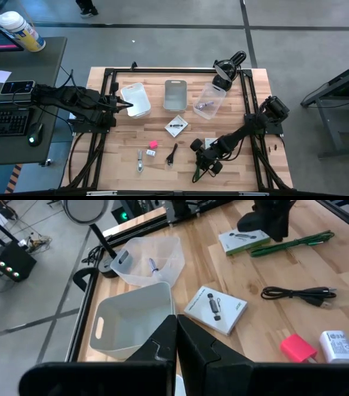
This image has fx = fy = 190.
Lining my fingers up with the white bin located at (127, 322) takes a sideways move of 11 centimeters to the left.
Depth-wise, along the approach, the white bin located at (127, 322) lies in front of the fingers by 36 centimeters.
